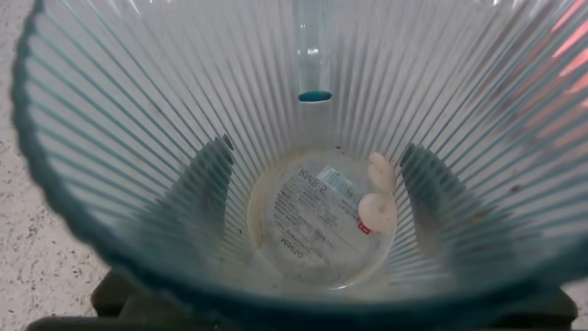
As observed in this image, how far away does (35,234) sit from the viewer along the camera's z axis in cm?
22.6

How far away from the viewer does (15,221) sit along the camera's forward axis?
0.232 m

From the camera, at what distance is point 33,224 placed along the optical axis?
0.230m

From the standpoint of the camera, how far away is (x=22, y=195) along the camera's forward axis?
240 millimetres

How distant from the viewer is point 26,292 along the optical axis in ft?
0.693

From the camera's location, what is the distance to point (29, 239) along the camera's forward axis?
8.88 inches

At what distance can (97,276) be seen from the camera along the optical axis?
0.210 m

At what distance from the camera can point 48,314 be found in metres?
0.204
